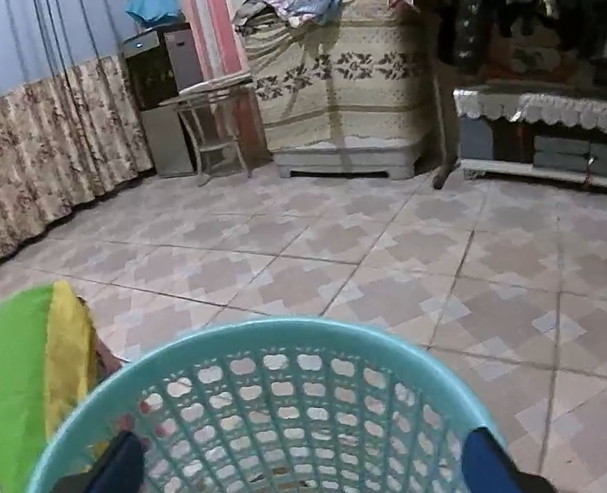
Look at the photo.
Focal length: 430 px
Tell me which of the spot at (x=498, y=356) and the spot at (x=512, y=39) is more distant from the lens. Answer: The spot at (x=512, y=39)
From the viewpoint of this shot, is the spot at (x=364, y=21) under 4 m away? Reply YES or NO. Answer: YES
Is the spot at (x=588, y=123) further back in the scene than the spot at (x=219, y=382)? Reply YES or NO. Answer: YES
What is the distance between the camera and the spot at (x=567, y=141)? Report lengths in metres. No need to be exact. Answer: Approximately 1.5 m
What is the depth value of the spot at (x=346, y=416)? Report lengths in metres. No need to be exact. Answer: Approximately 0.3 m
Can you measure the spot at (x=364, y=21) to the spot at (x=567, y=141)? Report lengths in metres. No need to be exact. Answer: Approximately 1.0 m
